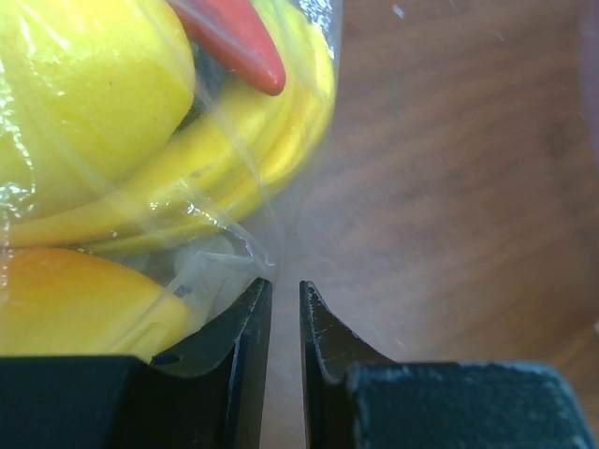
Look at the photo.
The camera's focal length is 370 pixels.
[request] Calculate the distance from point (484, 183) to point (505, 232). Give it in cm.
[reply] Best guess: 3.7 centimetres.
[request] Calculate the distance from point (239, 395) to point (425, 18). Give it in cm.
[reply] Best guess: 27.0 centimetres.
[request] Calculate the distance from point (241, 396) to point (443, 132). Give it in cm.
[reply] Best guess: 22.2 centimetres.
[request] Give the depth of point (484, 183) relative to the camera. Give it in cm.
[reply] Roughly 24.9 centimetres.
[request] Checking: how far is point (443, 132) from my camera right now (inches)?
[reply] 9.6 inches or so.
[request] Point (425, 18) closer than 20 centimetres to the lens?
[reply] no
